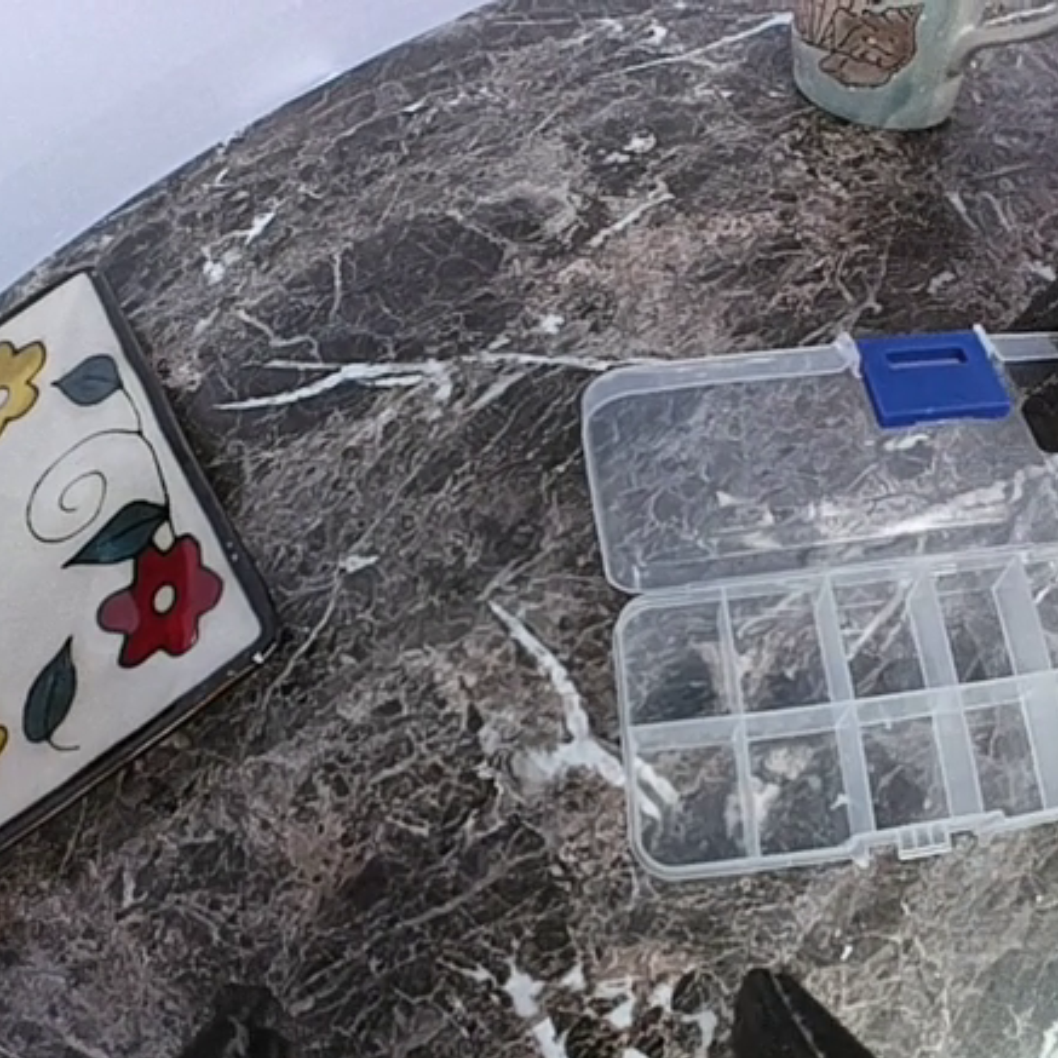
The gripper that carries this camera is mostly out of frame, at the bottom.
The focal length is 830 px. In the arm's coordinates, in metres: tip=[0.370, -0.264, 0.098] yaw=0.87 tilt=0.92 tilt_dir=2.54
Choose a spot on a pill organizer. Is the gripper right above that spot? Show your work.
Pill organizer: pixel (884, 713)
Going straight down, the gripper lands at: (568, 1013)
Gap right in the image ≈ 0.079 m
Gap up in the image ≈ 0.064 m
Image right, in the arm's axes = (cos(yaw), sin(yaw)) = (cos(0.87), sin(0.87)) = (0.645, 0.764)
Image up, in the arm's axes = (-sin(yaw), cos(yaw)) = (-0.764, 0.645)
Move = gap right × image right + gap up × image up = 0.079 × (0.645, 0.764) + 0.064 × (-0.764, 0.645) = (0.002, 0.102) m
New position = tip + move = (0.370, -0.264) + (0.002, 0.102) = (0.372, -0.162) m
Distance to move = √(0.002² + 0.102²) = 0.102 m
Lined up (within 0.02 m)? 0.102 ≥ 0.02, so no
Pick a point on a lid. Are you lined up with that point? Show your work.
Lid: pixel (812, 463)
Going straight down, the gripper lands at: (568, 1013)
Gap right in the image ≈ 0.057 m
Gap up in the image ≈ 0.097 m
Image right, in the arm's axes = (cos(yaw), sin(yaw)) = (cos(0.87), sin(0.87)) = (0.645, 0.764)
Image up, in the arm's axes = (-sin(yaw), cos(yaw)) = (-0.764, 0.645)
Move = gap right × image right + gap up × image up = 0.057 × (0.645, 0.764) + 0.097 × (-0.764, 0.645) = (-0.037, 0.106) m
New position = tip + move = (0.370, -0.264) + (-0.037, 0.106) = (0.333, -0.158) m
Distance to move = √((-0.037)² + 0.106²) = 0.112 m
Lined up (within 0.02 m)? 0.112 ≥ 0.02, so no
